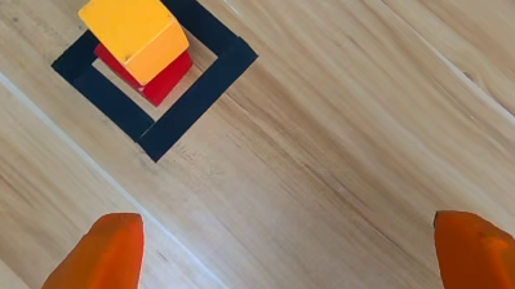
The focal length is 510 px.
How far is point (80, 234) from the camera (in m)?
0.341
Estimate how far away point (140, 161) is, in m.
0.345
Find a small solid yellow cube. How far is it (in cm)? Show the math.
Location: (133, 23)
Endpoints: (109, 51), (162, 4)
Size in the image = √((162 − 109)² + (51 − 4)²) = 71 px
Physical size ≈ 3.8 cm
Depth = focal length × physical size ÷ size in the image = 510 × 3.8 ÷ 71 = 27.3 cm
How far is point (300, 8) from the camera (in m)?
0.352
